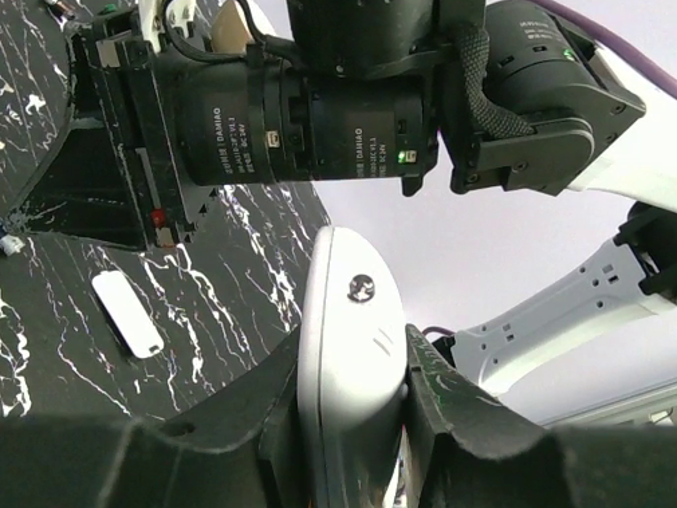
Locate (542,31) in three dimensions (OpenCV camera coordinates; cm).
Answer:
(9.0, -9.8, 22.6)

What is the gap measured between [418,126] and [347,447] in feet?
0.519

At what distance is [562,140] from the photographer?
21.0 cm

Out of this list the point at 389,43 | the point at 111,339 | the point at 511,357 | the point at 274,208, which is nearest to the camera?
the point at 389,43

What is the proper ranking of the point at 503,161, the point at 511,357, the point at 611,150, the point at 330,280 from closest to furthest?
the point at 330,280, the point at 503,161, the point at 611,150, the point at 511,357

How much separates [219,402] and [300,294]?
20.18 inches

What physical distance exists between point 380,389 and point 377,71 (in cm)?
13.8

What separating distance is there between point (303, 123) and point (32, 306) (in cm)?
18.7

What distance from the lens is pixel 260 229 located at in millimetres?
577

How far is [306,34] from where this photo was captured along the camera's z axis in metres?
0.191

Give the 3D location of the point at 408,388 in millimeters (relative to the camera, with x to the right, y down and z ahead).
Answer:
(14, 27, 105)

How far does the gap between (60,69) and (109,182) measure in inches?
8.25

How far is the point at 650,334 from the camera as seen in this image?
77.2cm

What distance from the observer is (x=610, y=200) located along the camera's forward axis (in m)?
0.754

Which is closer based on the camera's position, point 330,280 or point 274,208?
point 330,280

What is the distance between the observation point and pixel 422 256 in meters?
0.847

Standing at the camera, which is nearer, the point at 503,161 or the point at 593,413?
the point at 503,161

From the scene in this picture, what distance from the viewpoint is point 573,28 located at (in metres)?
0.245

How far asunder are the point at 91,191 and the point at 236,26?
45.8cm

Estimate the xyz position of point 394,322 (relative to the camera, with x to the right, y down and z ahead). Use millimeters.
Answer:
(10, 13, 96)

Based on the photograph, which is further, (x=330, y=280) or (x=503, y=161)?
(x=503, y=161)

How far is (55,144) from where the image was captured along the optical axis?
0.236m

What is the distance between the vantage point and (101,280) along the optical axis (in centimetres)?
34.0
